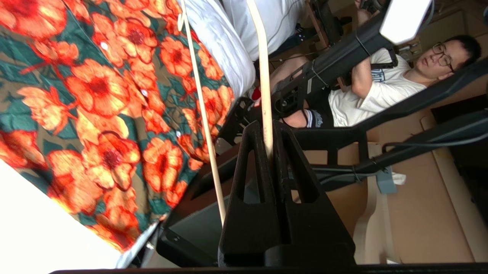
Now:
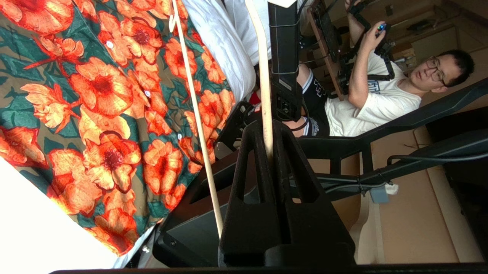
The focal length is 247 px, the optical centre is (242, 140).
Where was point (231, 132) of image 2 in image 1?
[231, 128]
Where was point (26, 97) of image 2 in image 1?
[23, 101]
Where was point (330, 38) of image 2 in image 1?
[330, 29]
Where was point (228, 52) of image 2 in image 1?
[225, 48]
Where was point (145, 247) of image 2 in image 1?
[148, 243]
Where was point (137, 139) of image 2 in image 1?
[135, 138]
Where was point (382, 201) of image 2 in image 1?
[390, 192]
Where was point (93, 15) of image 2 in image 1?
[87, 17]
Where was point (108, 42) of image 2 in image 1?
[102, 43]
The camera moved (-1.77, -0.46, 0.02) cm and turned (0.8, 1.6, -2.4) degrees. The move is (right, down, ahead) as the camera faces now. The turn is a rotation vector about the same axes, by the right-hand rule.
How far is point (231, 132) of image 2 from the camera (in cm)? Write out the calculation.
Same point in image 1: (231, 128)
Lens distortion: small
Corrected for the turn = (231, 128) rotated by (-0.8, -1.6, 2.4) degrees = (225, 131)
Parallax in x = 225 - 231 = -6 px, too small to triangulate
Estimated depth ≈ 67.4 cm
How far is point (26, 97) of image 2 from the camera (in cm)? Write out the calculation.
Same point in image 1: (23, 101)
Lens distortion: small
Corrected for the turn = (23, 101) rotated by (-0.8, -1.6, 2.4) degrees = (13, 94)
Parallax in x = 13 - 26 = -13 px
Pixels from centre = 13 - 242 = -229 px
Depth = (focal length · move right - pixels from centre · move ahead) / parallax = (247 · (-1.77) - (-229) · 0.02) / (-13) = (-437.19 - (-4.58)) / (-13) = -432.61 / (-13) = 33.3 cm
